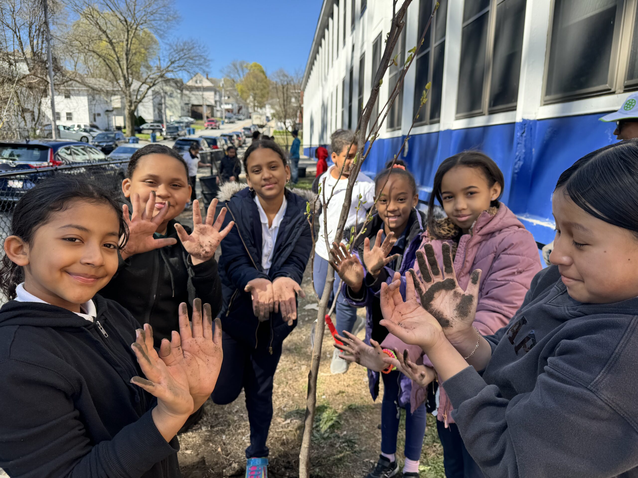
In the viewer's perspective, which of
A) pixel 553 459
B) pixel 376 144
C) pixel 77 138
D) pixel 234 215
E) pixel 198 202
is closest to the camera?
pixel 553 459

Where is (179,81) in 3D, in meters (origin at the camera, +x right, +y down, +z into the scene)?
(-13.14, -14.87, 35.97)

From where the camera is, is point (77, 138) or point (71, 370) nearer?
point (71, 370)

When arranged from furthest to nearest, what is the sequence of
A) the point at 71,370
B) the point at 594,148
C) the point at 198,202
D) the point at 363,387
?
the point at 363,387, the point at 594,148, the point at 198,202, the point at 71,370

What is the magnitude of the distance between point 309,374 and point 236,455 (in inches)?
56.9

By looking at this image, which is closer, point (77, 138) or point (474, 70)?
point (474, 70)

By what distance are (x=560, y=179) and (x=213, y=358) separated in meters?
1.16

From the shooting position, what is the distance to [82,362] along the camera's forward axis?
1.15 m

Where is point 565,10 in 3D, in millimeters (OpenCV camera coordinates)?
(2180, -2028, 3379)

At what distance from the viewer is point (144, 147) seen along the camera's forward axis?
223 cm

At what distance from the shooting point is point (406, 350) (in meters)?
1.57

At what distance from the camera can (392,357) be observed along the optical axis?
62.1 inches

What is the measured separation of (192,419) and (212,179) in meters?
7.24

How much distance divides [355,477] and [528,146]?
333cm

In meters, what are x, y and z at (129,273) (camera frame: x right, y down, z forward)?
(-0.92, 0.17, 1.85)

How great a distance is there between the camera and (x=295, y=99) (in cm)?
3403

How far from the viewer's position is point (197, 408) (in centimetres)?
127

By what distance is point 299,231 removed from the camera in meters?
2.50

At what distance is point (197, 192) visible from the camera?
13.5m

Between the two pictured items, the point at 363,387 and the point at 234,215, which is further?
the point at 363,387

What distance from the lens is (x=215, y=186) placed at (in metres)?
9.47

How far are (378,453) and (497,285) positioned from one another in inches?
66.6

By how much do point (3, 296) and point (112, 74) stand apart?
3692cm
